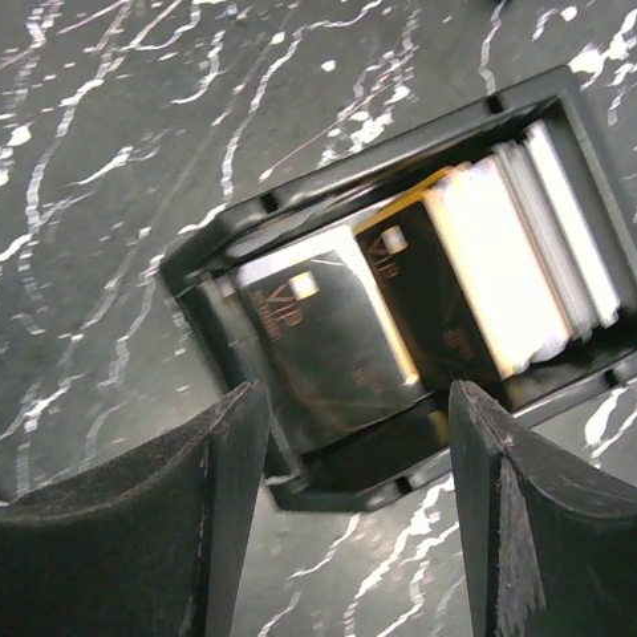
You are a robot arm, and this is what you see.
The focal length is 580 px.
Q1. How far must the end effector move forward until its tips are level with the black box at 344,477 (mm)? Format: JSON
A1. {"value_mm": 20}

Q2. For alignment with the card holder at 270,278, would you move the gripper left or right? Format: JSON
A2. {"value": "left"}

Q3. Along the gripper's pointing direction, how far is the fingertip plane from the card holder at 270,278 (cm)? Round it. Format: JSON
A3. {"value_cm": 11}

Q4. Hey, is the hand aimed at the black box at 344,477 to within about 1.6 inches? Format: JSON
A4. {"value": false}

